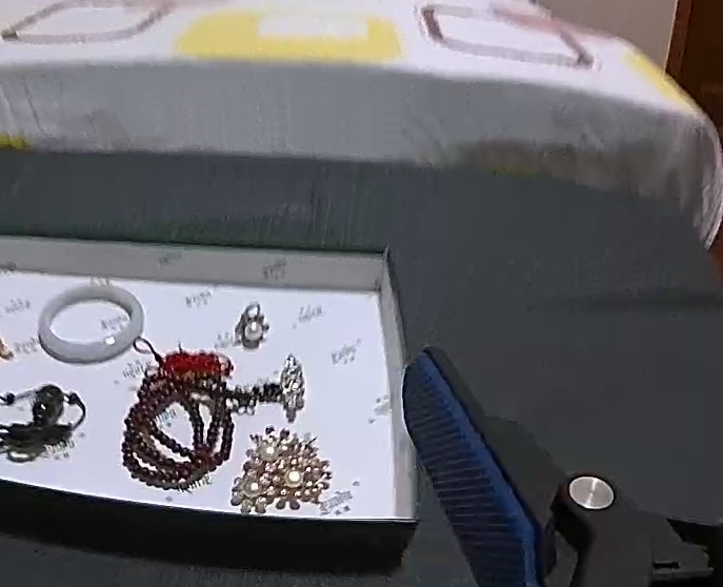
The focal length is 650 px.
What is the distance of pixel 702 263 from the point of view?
1.750 feet

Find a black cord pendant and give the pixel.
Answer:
[34,424]

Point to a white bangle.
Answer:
(95, 322)

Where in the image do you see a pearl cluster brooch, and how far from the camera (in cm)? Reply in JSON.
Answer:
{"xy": [279, 474], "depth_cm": 31.4}

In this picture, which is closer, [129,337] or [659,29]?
[129,337]

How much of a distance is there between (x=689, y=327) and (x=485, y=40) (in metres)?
0.461

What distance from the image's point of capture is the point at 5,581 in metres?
0.250

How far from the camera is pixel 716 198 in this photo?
0.684m

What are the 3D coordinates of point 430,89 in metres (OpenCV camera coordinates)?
(0.076, -0.201, 0.631)

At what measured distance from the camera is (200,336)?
1.313 ft

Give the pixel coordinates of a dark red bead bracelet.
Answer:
(182,434)

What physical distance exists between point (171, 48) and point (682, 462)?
0.625 m

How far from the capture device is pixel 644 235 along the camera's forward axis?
57.1 centimetres

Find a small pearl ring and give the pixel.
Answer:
(253, 324)

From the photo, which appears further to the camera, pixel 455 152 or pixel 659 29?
pixel 659 29

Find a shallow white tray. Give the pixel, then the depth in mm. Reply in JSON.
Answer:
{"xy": [165, 254], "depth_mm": 427}

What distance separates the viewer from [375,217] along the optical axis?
1.838 ft

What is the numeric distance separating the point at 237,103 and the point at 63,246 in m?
0.283

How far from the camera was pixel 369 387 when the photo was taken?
38.2 centimetres

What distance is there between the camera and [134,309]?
1.309ft

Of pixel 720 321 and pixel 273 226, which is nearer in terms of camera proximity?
pixel 720 321

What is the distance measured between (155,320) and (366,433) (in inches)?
6.27

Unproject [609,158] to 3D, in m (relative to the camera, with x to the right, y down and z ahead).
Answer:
(0.280, -0.135, 0.666)
